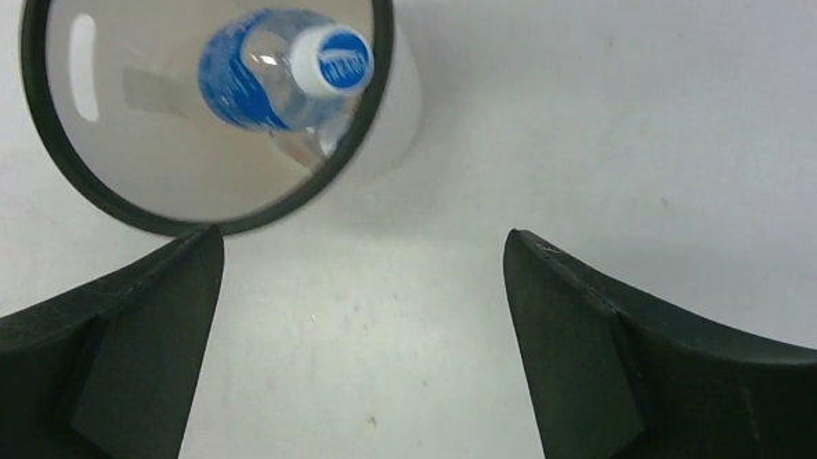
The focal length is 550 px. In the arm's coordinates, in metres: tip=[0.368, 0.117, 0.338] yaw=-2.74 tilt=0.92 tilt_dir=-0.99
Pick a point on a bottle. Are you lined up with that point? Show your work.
Bottle: pixel (281, 71)
Where the gripper would land if lowered straight down: (455, 202)
Gap right in the picture ≈ -0.059 m
Gap up in the picture ≈ 0.065 m
Picture right, in the arm's axes = (cos(yaw), sin(yaw)) = (cos(-2.74), sin(-2.74)) = (-0.920, -0.391)
Picture up, in the arm's axes = (-sin(yaw), cos(yaw)) = (0.391, -0.920)
Move = gap right × picture right + gap up × picture up = -0.059 × (-0.920, -0.391) + 0.065 × (0.391, -0.920) = (0.080, -0.037) m
New position = tip + move = (0.368, 0.117) + (0.080, -0.037) = (0.448, 0.080) m
Length of the move = √(0.080² + (-0.037)²) = 0.088 m
Lined up (within 0.02 m)? 0.088 ≥ 0.02, so no
